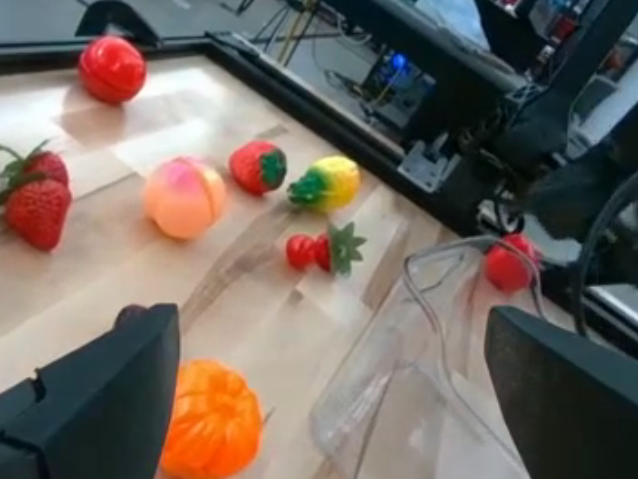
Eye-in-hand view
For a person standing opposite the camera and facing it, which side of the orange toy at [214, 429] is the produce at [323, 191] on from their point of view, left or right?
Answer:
left
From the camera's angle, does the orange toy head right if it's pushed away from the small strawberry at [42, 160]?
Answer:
yes
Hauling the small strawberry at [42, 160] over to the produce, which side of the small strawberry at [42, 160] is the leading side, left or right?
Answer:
right
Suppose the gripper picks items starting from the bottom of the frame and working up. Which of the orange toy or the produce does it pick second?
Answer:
the produce
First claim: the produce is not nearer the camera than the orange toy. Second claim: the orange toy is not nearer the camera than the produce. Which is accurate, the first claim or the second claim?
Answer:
the first claim
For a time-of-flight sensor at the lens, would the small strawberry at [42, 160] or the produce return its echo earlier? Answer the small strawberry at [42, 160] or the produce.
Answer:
the small strawberry
